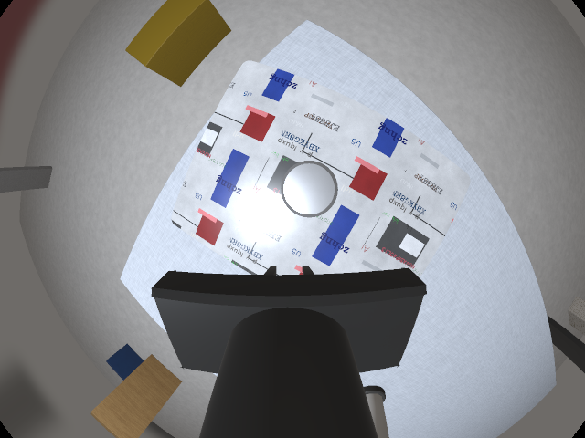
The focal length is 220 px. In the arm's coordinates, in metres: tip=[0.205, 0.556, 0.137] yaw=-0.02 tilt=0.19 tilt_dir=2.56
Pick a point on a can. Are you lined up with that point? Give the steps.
Can: pixel (309, 189)
Where the gripper would land: (309, 224)
Gap right in the image ≈ 0.009 m
Gap up in the image ≈ 0.060 m
Image right, in the arm's axes = (cos(yaw), sin(yaw)) = (cos(-0.02), sin(-0.02)) = (1.000, -0.020)
Image up, in the arm's axes = (-sin(yaw), cos(yaw)) = (0.020, 1.000)
Move = gap right × image right + gap up × image up = 0.009 × (1.000, -0.020) + 0.060 × (0.020, 1.000) = (0.010, 0.060) m
Target = tip + move = (0.205, 0.556) + (0.010, 0.060) = (0.215, 0.616) m
Distance to move = √(0.010² + 0.060²) = 0.061 m
Lined up (within 0.02 m)? 0.061 ≥ 0.02, so no
